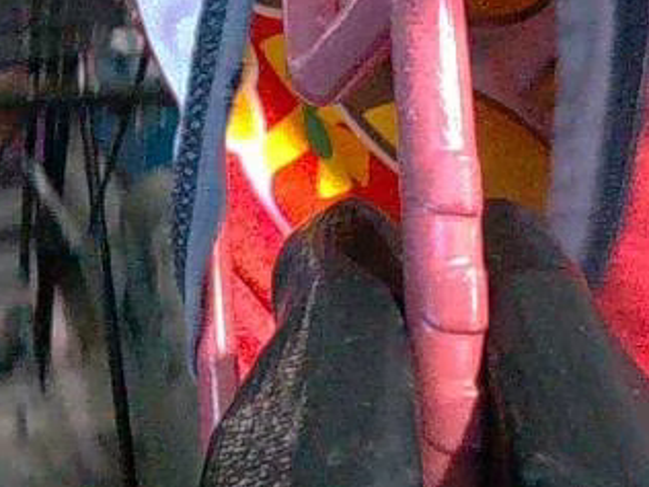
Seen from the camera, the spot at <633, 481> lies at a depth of six centimetres.
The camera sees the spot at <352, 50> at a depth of nine centimetres.
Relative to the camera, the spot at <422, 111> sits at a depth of seven centimetres.
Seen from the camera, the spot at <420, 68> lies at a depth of seven centimetres.
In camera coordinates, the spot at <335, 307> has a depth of seven centimetres.
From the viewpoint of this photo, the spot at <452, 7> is seven centimetres away.
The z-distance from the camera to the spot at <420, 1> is seven centimetres.
